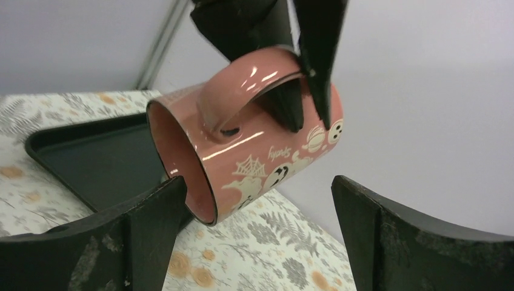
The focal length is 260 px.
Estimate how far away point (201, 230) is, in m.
0.426
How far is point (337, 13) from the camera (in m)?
0.097
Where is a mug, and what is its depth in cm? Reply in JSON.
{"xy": [225, 145], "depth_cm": 13.3}
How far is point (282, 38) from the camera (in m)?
0.132
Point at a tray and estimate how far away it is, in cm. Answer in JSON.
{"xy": [99, 156], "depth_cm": 42.0}
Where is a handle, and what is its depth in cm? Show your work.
Pixel: (267, 66)
Endpoints: (203, 124), (287, 49)
Apparent size = sqrt((287 - 203)**2 + (124 - 49)**2) = 113 px
True size ~ 5.1 cm
Distance from the camera = focal length * true size / apparent size = 260 * 5.1 / 113 = 11.7 cm
